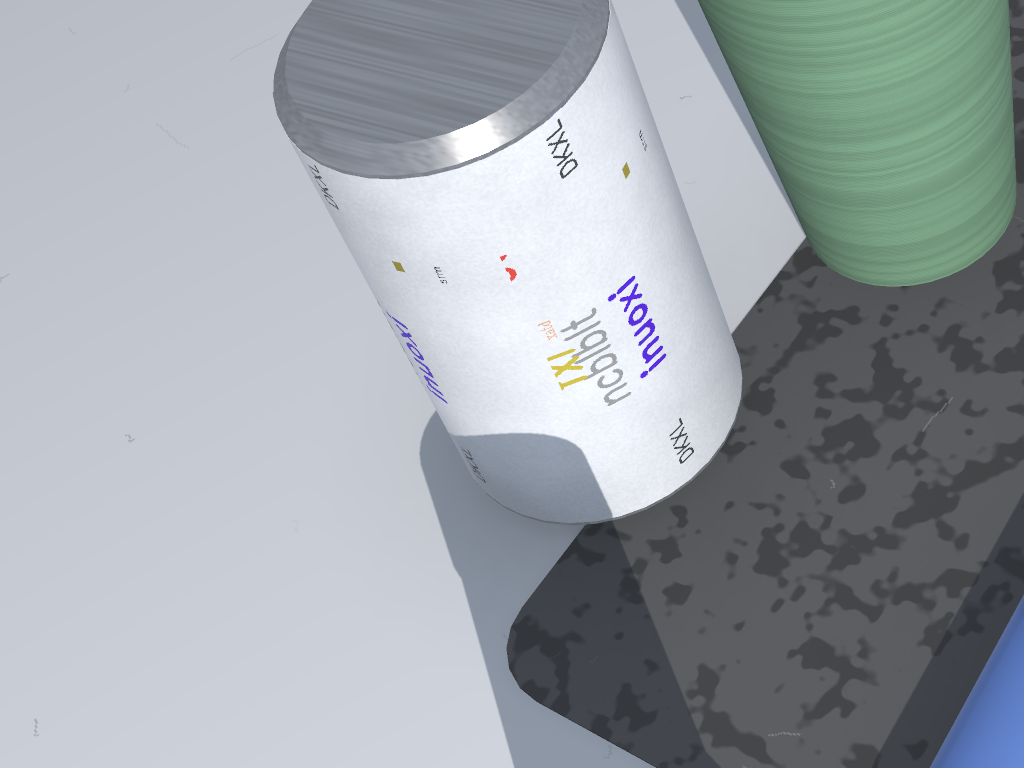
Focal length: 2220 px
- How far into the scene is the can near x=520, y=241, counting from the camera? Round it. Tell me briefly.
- Maybe 16 inches.
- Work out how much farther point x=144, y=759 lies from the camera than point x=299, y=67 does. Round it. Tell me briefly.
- By about 3 inches.
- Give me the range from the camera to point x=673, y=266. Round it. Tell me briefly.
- It's about 17 inches away.
